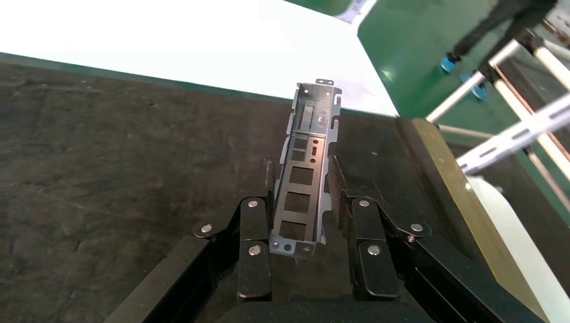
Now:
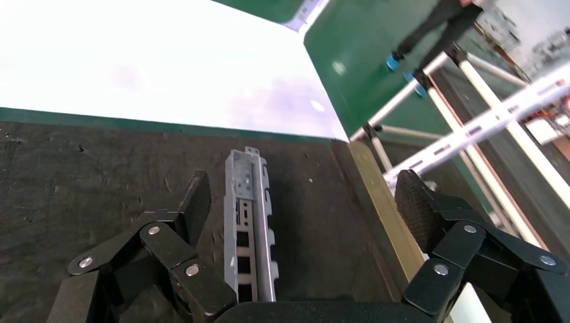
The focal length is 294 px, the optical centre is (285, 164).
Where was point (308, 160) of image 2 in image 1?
[370, 133]
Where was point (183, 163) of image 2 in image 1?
[244, 124]
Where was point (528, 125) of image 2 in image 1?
out of view
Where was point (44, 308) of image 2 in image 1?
[116, 240]
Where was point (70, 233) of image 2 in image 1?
[140, 176]
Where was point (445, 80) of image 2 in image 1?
[516, 70]
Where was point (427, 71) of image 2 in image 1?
[493, 63]
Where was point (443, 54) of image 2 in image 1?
[513, 42]
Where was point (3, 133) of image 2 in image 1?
[86, 84]
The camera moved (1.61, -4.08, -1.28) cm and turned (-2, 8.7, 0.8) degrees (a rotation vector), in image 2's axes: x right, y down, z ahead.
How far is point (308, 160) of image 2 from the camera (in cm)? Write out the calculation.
Match in image 1: (370, 133)
Lens distortion: small
Corrected for the turn = (370, 133) rotated by (2, -8.7, -0.8) degrees = (323, 123)
Shift in y = 123 - 160 = -37 px
Pixels from centre = 123 - 164 = -41 px
Depth = (focal length * move down - pixels from centre * move ahead) / shift = (294 * (-4.08) - (-41) * (-1.28)) / (-37) = (-1199.52 - 52.48) / (-37) = -1252 / (-37) = 33.8 cm
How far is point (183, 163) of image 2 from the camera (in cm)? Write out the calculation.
Match in image 1: (244, 124)
Lens distortion: small
Corrected for the turn = (244, 124) rotated by (2, -8.7, -0.8) degrees = (196, 113)
Shift in y = 113 - 163 = -50 px
Pixels from centre = 113 - 164 = -51 px
Depth = (focal length * move down - pixels from centre * move ahead) / shift = (294 * (-4.08) - (-51) * (-1.28)) / (-50) = (-1199.52 - 65.28) / (-50) = -1264.8 / (-50) = 25.3 cm
